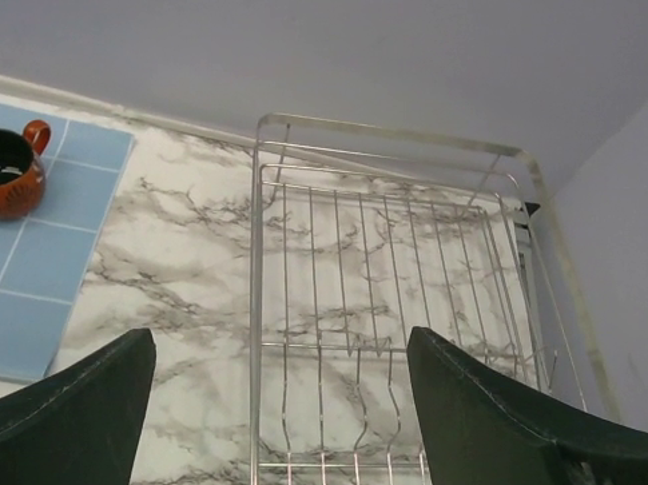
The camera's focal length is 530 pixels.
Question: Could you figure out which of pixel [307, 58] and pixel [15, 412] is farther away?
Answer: pixel [307, 58]

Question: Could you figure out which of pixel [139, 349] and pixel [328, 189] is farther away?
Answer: pixel [328, 189]

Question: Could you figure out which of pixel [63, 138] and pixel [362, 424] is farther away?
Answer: pixel [63, 138]

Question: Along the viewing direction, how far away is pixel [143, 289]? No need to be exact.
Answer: 51 cm

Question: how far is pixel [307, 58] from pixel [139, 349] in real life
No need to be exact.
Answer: 48 cm

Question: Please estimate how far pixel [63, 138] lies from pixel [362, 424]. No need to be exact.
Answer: 45 cm

